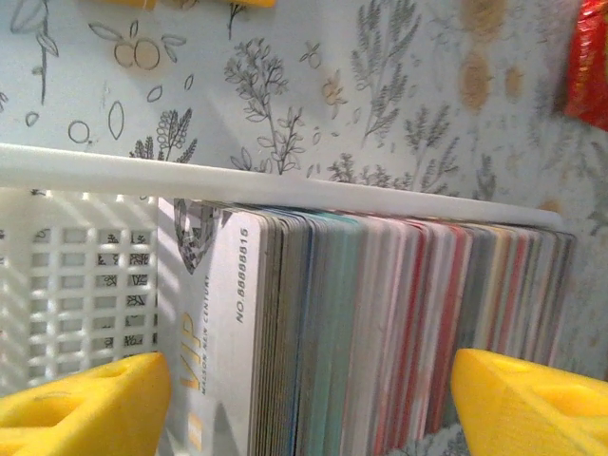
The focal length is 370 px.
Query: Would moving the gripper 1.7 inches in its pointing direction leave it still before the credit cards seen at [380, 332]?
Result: no
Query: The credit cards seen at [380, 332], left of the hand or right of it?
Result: right
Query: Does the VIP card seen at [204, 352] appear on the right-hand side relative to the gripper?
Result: no
